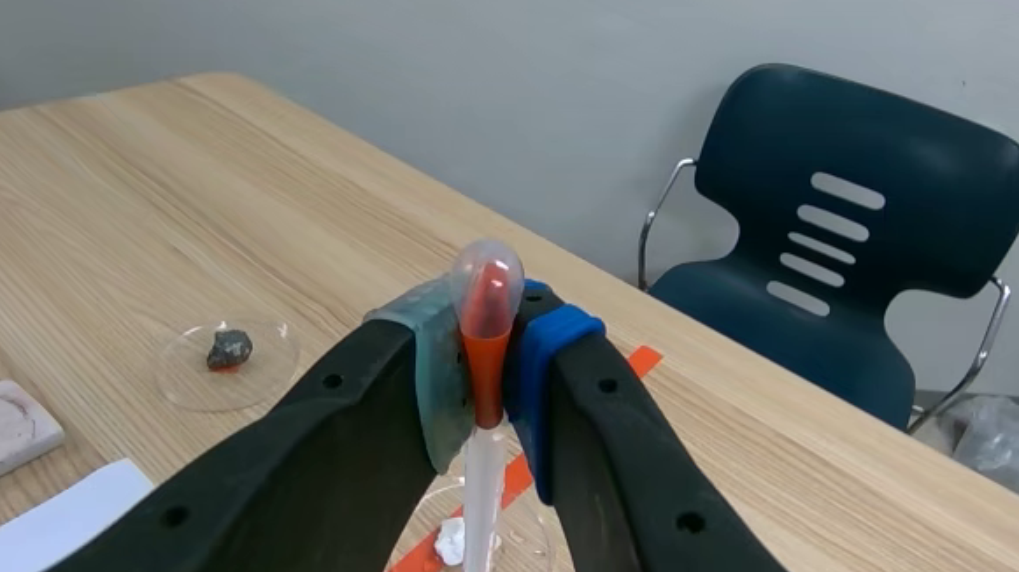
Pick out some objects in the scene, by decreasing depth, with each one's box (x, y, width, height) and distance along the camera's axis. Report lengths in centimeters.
dark gray rock: [207, 330, 46, 40], 47.1 cm
clear petri dish: [156, 318, 144, 94], 45.2 cm
white chunk: [435, 516, 30, 49], 37.4 cm

